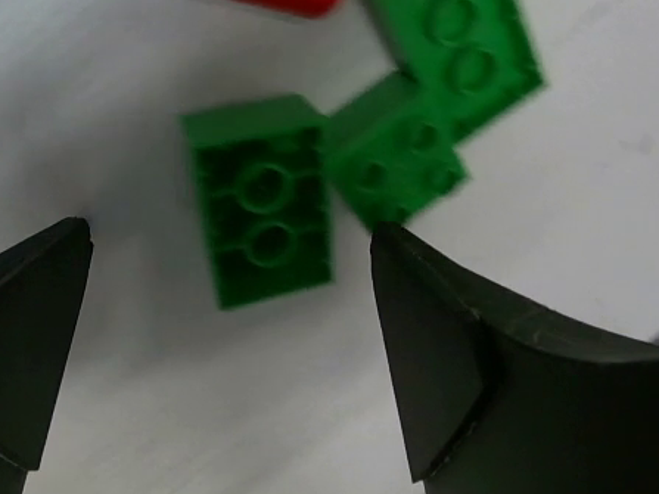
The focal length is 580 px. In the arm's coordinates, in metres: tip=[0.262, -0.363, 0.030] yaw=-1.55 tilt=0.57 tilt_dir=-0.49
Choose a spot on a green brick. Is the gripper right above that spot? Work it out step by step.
Green brick: pixel (257, 155)
Going straight down, the gripper lands at: (227, 232)
Offset right in the image ≈ 0.005 m
Offset up in the image ≈ 0.024 m
Image right, in the arm's axes = (cos(yaw), sin(yaw)) = (cos(-1.55), sin(-1.55)) = (0.021, -1.000)
Image up, in the arm's axes = (-sin(yaw), cos(yaw)) = (1.000, 0.021)
Move = offset right * image right + offset up * image up = 0.005 * (0.021, -1.000) + 0.024 * (1.000, 0.021) = (0.024, -0.004) m
Target = tip + move = (0.262, -0.363) + (0.024, -0.004) = (0.286, -0.367) m
Distance to move = sqrt(0.024^2 + (-0.004)^2) = 0.024 m
Lined up (within 0.02 m)? 0.024 >= 0.02, so no
